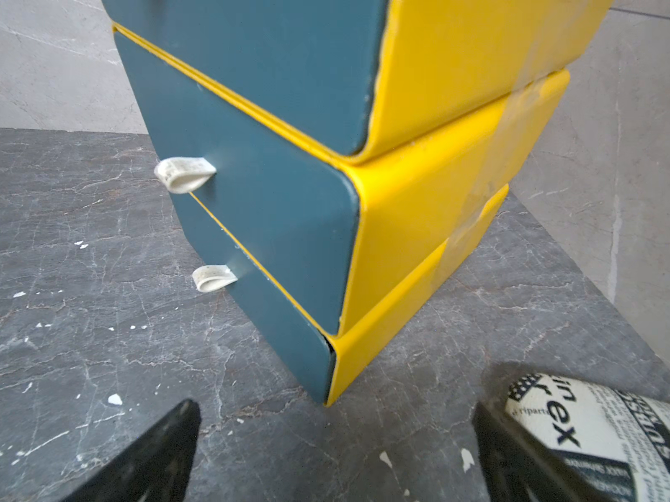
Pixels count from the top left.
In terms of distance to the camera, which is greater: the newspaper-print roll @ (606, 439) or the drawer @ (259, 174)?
the newspaper-print roll
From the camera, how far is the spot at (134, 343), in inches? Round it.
approximately 8 in
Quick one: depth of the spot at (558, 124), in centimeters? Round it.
approximately 36 cm
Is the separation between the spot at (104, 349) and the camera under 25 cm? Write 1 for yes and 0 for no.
1
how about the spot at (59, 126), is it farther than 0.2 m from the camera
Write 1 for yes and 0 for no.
1
